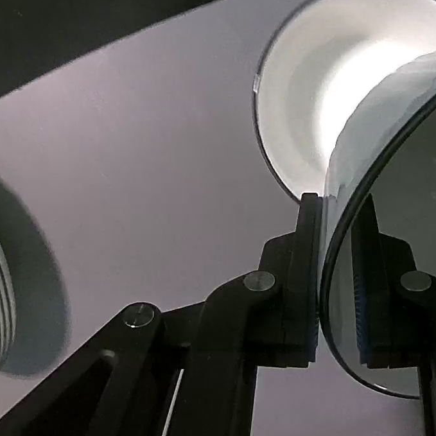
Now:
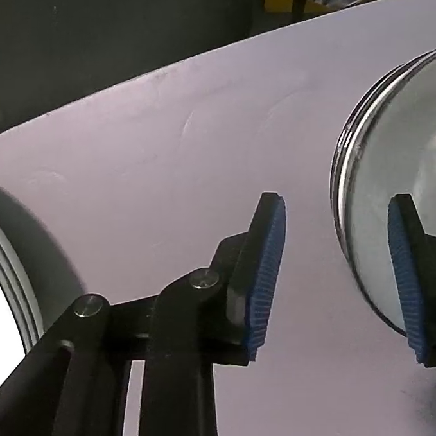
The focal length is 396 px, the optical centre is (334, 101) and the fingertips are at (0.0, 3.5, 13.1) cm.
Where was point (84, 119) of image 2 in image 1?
[57, 87]
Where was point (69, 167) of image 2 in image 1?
[43, 139]
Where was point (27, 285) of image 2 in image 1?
[2, 257]
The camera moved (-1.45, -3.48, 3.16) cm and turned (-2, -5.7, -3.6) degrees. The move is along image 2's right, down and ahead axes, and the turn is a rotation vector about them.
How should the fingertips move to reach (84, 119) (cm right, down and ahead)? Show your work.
Same point in image 1: (57, 87)
Lens distortion: too large to triangulate
Depth by eye ≈ 19.1 cm
Right of the camera ≈ -14.1 cm
Down from the camera ≈ 1.0 cm
Offset = (right, down, depth) - fingertips = (-14.1, 1.0, 19.1) - (0.0, 3.5, 13.1) = (-14.1, -2.5, 6.0) cm
Between the fingers? no
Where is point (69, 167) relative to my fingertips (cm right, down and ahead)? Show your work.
Same point in image 1: (43, 139)
Lens distortion: too large to triangulate
Depth by eye ≈ 18.9 cm
Right of the camera ≈ -15.3 cm
Down from the camera ≈ 3.8 cm
Offset = (right, down, depth) - fingertips = (-15.3, 3.8, 18.9) - (0.0, 3.5, 13.1) = (-15.3, 0.3, 5.8) cm
Between the fingers? no
